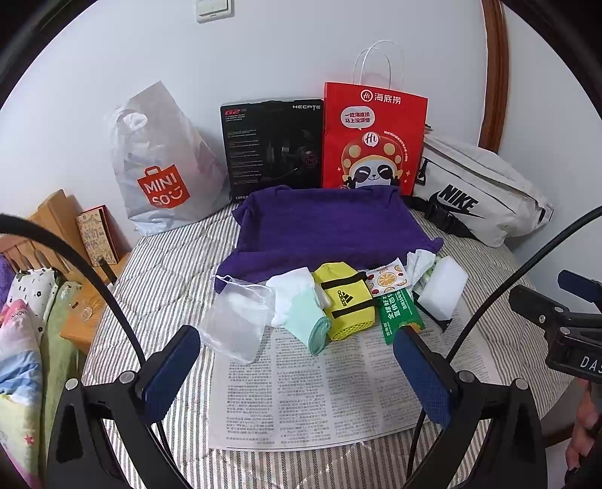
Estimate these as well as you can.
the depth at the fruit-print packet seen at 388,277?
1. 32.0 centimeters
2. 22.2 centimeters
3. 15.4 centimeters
1

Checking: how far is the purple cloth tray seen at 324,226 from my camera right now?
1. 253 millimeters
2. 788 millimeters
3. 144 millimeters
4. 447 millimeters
4

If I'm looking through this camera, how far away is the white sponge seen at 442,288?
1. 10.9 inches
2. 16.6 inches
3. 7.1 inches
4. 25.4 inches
1

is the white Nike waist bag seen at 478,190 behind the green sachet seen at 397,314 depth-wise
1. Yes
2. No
1

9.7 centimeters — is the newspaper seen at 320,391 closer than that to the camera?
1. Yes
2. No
2

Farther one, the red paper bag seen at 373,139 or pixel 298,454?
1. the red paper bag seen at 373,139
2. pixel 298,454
1

